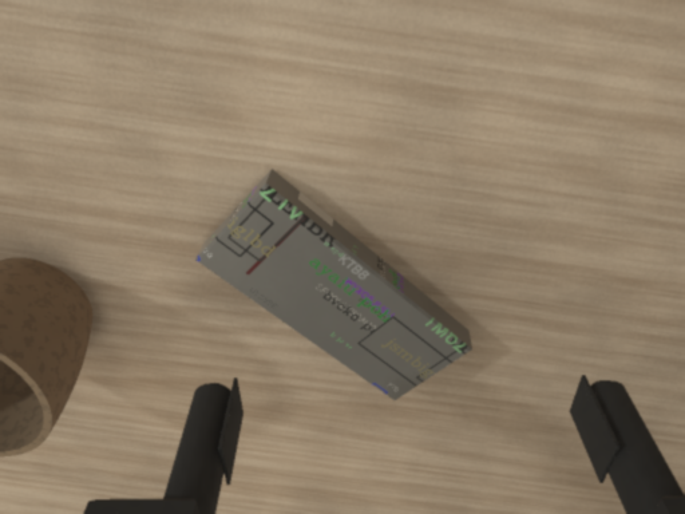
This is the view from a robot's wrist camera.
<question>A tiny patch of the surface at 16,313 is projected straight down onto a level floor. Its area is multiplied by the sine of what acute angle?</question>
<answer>7 deg</answer>
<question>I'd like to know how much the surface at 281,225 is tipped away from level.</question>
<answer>0 deg</answer>
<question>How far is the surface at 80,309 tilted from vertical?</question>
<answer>17 deg</answer>
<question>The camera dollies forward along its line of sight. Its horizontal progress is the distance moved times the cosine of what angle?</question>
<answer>56 deg</answer>
